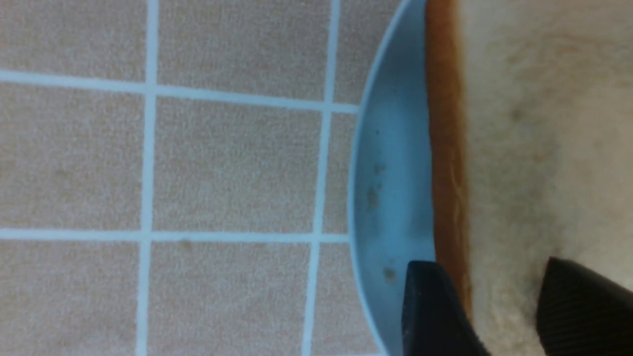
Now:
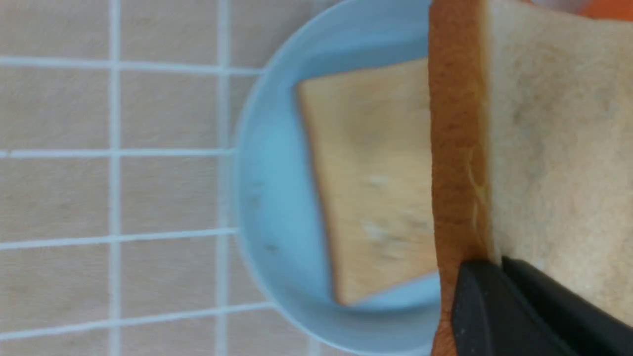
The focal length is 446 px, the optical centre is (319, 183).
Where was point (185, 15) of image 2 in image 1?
out of view
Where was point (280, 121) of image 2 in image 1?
hidden
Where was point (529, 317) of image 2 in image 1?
on the gripper
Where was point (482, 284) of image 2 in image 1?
on the gripper
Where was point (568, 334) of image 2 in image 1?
on the gripper
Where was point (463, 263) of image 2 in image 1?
on the gripper
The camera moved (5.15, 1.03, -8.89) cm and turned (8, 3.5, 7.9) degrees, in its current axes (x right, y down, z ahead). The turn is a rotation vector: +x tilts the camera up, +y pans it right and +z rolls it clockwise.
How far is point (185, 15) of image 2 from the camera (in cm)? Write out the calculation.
Match in image 1: out of view, so can't triangulate
Depth by eye ≈ 22.2 cm
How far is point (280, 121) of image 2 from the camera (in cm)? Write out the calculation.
Match in image 1: hidden, so can't triangulate
Depth by eye ≈ 23.5 cm
